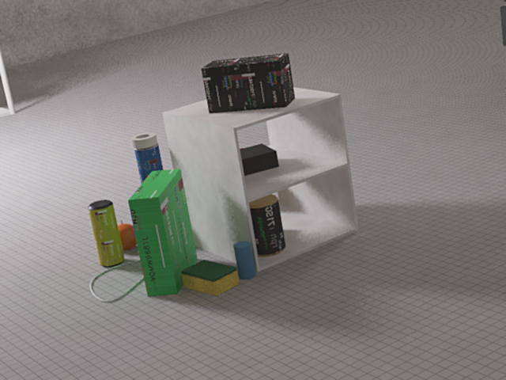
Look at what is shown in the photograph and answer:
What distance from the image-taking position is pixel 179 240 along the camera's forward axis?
1980 millimetres

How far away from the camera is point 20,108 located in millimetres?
3932

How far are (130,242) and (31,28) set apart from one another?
10.067ft

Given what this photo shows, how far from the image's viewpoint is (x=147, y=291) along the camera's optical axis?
1.940 metres

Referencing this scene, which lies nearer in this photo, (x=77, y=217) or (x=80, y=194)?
(x=77, y=217)

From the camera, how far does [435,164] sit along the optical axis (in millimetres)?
2440

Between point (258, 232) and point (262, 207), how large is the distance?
0.052 meters

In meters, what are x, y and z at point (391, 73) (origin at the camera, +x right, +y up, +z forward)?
(0.473, 0.397, 3.474)

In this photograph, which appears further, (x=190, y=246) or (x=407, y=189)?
(x=407, y=189)

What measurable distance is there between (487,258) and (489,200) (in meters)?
0.310

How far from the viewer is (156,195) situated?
1.885 m

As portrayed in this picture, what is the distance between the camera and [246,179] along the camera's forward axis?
2058 mm

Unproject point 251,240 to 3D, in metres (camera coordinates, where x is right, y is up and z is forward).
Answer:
(-0.004, -0.096, 1.958)

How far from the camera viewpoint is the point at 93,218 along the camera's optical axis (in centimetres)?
209.4

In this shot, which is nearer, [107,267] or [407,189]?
[107,267]

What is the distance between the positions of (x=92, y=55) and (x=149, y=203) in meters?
3.139

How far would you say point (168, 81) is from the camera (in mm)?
3960
